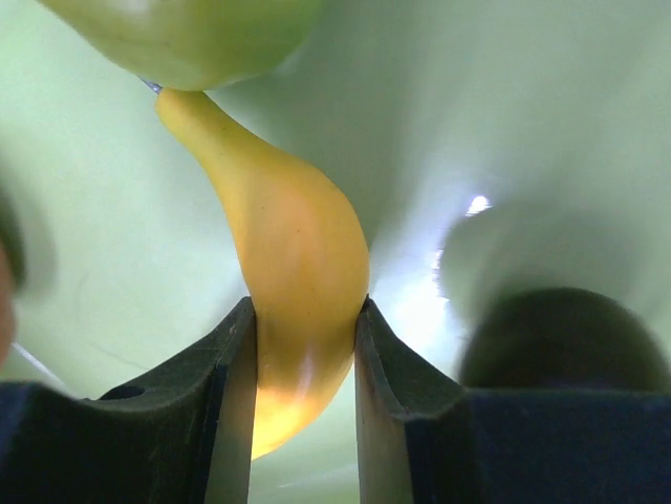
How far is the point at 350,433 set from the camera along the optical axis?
0.102 feet

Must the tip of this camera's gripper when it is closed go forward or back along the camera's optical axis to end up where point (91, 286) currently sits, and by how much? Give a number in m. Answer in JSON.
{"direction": "forward", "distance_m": 0.030}

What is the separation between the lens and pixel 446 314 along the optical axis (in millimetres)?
166

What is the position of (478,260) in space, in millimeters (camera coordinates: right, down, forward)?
(48, 3, 154)

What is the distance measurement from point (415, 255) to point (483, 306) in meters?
0.032

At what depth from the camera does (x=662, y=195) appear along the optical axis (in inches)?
5.35

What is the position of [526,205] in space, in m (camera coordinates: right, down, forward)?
(0.059, -0.015, 0.142)

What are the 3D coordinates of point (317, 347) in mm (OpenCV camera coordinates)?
(-4, 21, 99)

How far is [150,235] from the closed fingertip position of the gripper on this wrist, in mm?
65

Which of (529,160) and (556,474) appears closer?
(556,474)

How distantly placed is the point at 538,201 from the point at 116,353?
7.04 inches

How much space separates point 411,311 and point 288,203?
74 millimetres

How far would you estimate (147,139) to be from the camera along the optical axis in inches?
5.70

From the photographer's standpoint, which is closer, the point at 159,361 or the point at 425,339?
the point at 425,339

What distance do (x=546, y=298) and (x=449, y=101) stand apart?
0.070 meters

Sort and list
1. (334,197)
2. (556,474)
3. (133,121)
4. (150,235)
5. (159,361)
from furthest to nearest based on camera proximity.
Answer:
(159,361), (150,235), (133,121), (334,197), (556,474)

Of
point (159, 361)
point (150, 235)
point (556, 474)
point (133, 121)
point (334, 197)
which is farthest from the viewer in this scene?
point (159, 361)

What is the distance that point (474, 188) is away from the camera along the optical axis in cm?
14.1

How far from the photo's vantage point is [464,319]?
0.166m

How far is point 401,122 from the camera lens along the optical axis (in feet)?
0.437

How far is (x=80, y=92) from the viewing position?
0.139 m

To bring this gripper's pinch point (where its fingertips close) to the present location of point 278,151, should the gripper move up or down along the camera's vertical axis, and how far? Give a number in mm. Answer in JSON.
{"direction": "up", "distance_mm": 45}

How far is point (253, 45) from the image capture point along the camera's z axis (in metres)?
0.087

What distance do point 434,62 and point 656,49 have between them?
56 millimetres

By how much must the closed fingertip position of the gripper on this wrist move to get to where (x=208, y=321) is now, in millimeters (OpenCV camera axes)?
(-42, 10, 32)

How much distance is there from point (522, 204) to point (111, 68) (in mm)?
132

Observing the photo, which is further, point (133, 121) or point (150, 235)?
point (150, 235)
